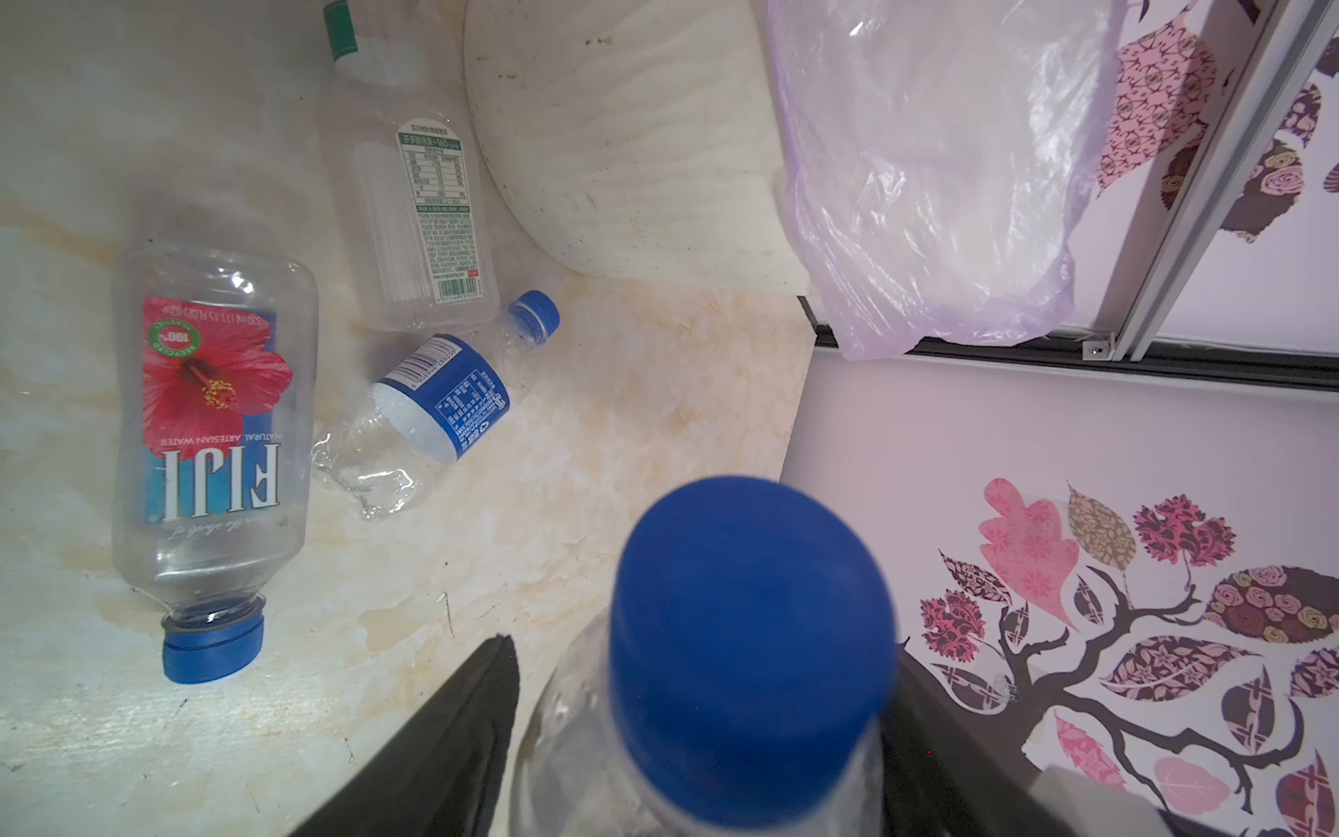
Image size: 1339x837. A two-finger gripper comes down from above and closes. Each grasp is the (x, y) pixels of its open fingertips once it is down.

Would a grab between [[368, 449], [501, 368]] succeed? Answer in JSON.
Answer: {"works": true}

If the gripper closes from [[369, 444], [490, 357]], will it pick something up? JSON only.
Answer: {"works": true}

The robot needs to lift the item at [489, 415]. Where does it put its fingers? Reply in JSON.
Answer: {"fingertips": [[368, 446], [492, 357]]}

